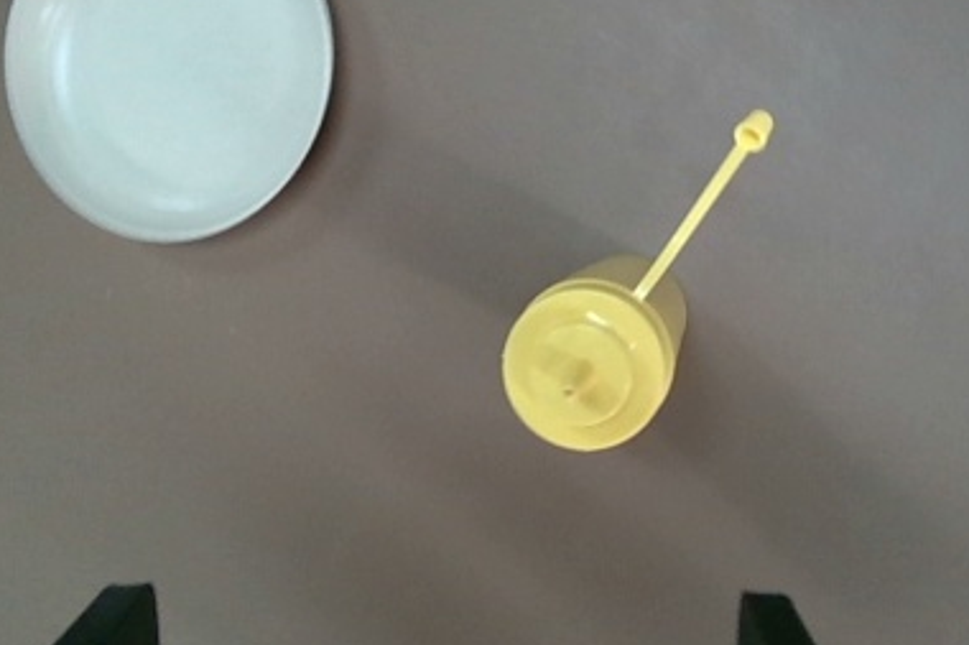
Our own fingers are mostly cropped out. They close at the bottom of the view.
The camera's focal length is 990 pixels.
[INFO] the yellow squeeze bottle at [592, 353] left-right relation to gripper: Right.
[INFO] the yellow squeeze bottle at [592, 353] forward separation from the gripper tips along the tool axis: 19.6 cm.
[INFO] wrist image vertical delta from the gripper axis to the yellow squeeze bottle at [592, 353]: Up 0.2 cm.
